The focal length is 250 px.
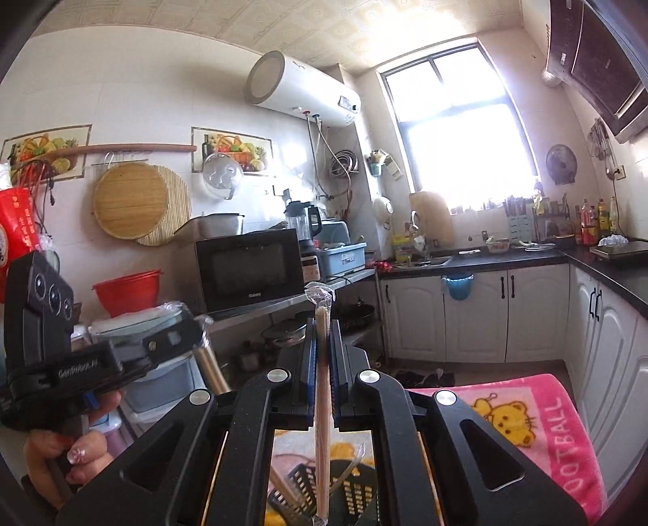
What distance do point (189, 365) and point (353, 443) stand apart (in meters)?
0.621

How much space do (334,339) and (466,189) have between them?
2077mm

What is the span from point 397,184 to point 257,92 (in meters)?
1.341

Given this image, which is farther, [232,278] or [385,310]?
[385,310]

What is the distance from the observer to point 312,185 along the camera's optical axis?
1789mm

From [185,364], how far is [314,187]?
4.878 ft

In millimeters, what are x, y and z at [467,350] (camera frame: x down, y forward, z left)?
(526, 1292, -911)

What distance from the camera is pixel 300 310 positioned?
1.579 m

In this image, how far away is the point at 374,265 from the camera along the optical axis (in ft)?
5.250

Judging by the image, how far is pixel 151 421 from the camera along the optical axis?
0.556 metres

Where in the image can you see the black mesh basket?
(352, 492)

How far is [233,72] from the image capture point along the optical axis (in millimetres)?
1281

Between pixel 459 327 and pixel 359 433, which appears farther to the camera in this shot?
pixel 459 327

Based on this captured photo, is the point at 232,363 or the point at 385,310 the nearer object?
the point at 232,363

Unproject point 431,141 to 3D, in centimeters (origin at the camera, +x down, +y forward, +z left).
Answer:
(-108.7, 181.8, -96.0)

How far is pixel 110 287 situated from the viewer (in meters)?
0.577

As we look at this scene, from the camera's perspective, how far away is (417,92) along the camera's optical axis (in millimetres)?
1799

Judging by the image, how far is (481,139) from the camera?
5.009 ft
